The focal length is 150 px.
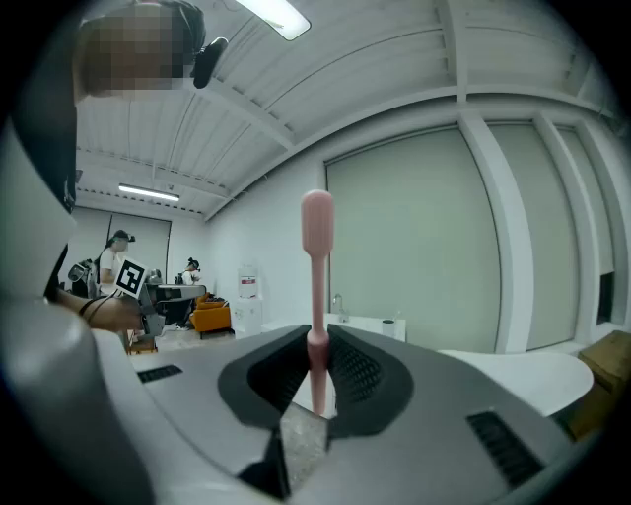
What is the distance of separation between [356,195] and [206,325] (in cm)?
310.1

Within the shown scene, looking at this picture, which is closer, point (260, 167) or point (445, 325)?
point (445, 325)

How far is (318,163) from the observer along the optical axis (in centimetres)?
164.4

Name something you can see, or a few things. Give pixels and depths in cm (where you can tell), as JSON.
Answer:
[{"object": "cup", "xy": [387, 324], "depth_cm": 82.1}, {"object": "pink toothbrush", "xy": [316, 265]}]

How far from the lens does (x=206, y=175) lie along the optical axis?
2.16 m

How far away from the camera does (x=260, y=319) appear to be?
1.91 meters

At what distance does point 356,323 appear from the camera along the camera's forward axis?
112.0cm

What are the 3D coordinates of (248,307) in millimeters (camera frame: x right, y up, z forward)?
(-899, -745, 1795)

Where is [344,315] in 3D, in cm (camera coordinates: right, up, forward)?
(23.4, -54.9, 120.0)

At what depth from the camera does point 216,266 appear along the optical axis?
317.3 centimetres

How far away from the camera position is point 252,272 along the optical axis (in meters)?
1.96

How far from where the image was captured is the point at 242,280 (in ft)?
6.11

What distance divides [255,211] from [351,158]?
1625 mm

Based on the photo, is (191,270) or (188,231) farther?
(188,231)

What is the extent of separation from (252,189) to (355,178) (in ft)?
6.04

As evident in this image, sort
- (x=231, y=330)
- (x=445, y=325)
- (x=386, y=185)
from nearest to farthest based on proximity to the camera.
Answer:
1. (x=445, y=325)
2. (x=386, y=185)
3. (x=231, y=330)

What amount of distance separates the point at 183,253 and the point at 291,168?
12.736 feet

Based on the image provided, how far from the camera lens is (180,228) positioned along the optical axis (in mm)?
3343
